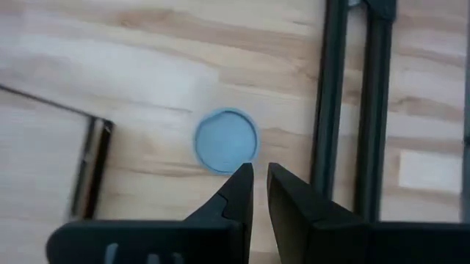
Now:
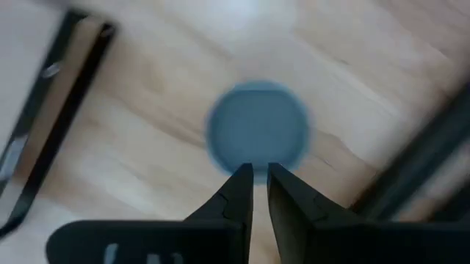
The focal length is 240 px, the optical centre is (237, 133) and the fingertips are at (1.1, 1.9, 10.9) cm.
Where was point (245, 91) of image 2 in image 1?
[207, 120]
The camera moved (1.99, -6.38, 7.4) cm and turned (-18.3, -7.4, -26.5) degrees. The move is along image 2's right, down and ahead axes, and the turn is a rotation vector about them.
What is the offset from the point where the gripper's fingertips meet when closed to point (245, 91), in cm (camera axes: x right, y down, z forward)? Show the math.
Match in image 1: (207, 120)
Lens distortion: small
Corrected for the turn = (207, 120) rotated by (18.3, 7.4, 26.5) degrees = (264, 36)
Parallax in y = 36 - 91 = -55 px
Pixels from centre = 36 - 133 = -97 px
Depth = (focal length * move down - pixels from centre * move ahead) / parallax = (240 * (-6.38) - (-97) * 7.4) / (-55) = (-1531.2 - (-717.8)) / (-55) = -813.4 / (-55) = 14.8 cm
Right of the camera = (x - centre x) * depth / focal length = (245 - 237) * 14.8 / 240 = 0.5 cm
Down from the camera = (y - centre y) * depth / focal length = (91 - 133) * 14.8 / 240 = -2.6 cm
From the fingertips = (right, down, depth) - fingertips = (0.5, -2.6, 14.8) - (1.1, 1.9, 10.9) = (-0.6, -4.5, 3.9) cm
Is that point where the fingertips would close? no
